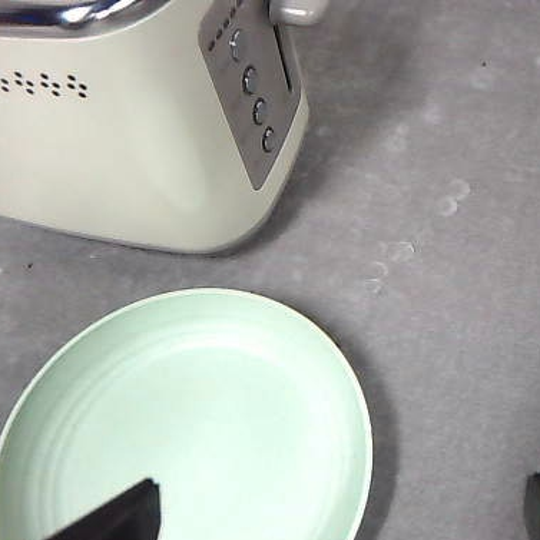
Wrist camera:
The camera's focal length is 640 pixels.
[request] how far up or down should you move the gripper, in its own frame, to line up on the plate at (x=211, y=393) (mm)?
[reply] 88 millimetres down
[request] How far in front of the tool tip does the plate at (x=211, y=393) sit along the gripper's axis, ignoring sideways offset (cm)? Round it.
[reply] 23 centimetres
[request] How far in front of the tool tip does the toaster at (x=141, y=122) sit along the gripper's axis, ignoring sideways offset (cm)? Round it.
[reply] 21 centimetres
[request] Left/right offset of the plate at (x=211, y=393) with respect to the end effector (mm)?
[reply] 75 millimetres left
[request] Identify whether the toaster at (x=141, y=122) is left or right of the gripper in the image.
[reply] left
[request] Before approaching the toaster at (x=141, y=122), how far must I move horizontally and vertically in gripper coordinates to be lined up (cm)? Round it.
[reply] 9 centimetres left, 6 centimetres up
